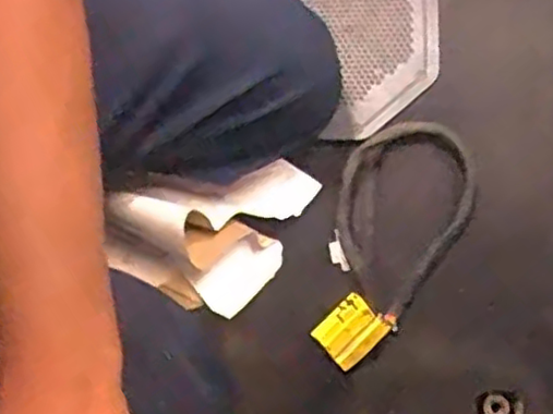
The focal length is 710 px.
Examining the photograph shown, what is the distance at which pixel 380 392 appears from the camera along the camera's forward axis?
1.917 feet

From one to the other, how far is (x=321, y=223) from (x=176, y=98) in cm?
17.8

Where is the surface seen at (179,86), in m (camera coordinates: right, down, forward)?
(-0.072, -0.089, 0.532)

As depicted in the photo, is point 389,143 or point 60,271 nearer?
point 60,271

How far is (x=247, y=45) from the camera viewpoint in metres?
0.541

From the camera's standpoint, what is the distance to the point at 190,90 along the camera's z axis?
21.09 inches

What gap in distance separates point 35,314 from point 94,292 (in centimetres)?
2.7

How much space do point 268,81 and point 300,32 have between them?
5.0 centimetres

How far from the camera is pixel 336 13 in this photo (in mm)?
679

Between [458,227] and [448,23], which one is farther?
[448,23]

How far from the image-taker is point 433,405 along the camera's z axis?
0.577m

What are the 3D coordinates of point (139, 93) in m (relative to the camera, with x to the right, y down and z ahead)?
(-0.101, -0.084, 0.529)

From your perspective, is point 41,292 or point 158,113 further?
point 158,113

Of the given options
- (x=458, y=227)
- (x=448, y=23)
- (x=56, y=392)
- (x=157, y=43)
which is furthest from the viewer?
(x=448, y=23)

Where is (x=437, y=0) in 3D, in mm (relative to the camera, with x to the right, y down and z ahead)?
(153, -196, 673)

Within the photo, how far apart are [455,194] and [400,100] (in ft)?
0.324

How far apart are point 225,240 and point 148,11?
0.608ft

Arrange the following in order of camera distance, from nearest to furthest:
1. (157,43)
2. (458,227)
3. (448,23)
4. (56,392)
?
(56,392)
(157,43)
(458,227)
(448,23)

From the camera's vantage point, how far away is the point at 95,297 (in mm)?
331

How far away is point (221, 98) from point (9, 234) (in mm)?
251

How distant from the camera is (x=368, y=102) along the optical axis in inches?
25.33

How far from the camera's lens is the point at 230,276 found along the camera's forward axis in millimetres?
576

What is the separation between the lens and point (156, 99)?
0.532m
